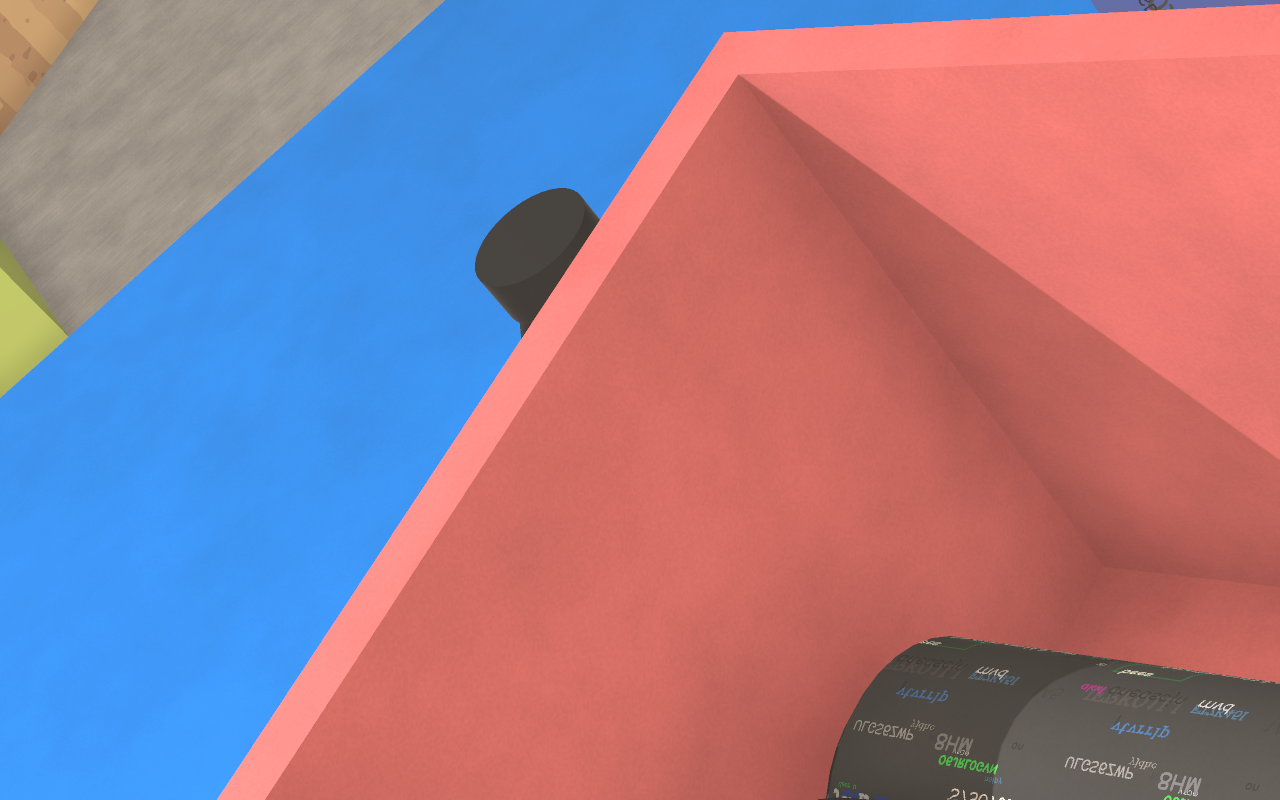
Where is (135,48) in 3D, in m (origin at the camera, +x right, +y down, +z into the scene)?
(-0.589, -0.411, 3.499)

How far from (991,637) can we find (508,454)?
0.15 meters

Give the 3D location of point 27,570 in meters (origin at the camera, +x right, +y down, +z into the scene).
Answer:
(-0.203, 0.056, 0.991)

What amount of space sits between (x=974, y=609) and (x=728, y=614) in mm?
79

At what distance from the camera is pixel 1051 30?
562 millimetres

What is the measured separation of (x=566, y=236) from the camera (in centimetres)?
67.1

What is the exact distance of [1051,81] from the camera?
560mm

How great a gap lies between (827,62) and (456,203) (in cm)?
40.9

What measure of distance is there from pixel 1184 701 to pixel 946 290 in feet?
0.37

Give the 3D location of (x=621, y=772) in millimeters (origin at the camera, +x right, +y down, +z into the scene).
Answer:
(-4, 75, 601)

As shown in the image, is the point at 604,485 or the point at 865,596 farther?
the point at 865,596

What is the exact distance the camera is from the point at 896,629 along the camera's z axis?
2.154 feet

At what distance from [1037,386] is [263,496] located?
0.35 meters

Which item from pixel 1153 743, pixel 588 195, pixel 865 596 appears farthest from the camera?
pixel 588 195

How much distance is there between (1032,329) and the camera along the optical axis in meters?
0.64

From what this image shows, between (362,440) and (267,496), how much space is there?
0.120 ft

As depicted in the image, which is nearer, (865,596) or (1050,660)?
(1050,660)

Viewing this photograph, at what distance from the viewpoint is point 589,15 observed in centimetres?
102.8

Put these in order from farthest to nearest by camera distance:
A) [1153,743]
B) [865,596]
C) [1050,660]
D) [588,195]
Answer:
[588,195] → [865,596] → [1050,660] → [1153,743]

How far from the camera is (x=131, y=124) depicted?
3367 mm

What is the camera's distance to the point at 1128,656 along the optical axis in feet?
2.24

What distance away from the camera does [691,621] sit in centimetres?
61.2
